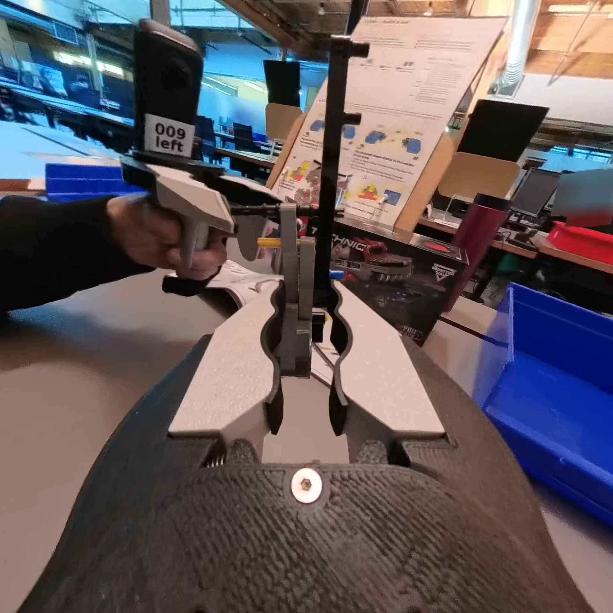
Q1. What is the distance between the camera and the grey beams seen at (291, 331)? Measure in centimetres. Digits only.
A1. 13.9

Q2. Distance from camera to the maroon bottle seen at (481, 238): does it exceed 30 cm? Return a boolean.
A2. True

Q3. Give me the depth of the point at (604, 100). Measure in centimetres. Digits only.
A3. 456.9

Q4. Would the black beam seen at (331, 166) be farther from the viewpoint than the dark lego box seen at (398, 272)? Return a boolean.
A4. False

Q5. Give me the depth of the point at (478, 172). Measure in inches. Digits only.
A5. 53.9

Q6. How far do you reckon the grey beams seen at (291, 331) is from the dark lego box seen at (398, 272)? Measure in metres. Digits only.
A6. 0.272

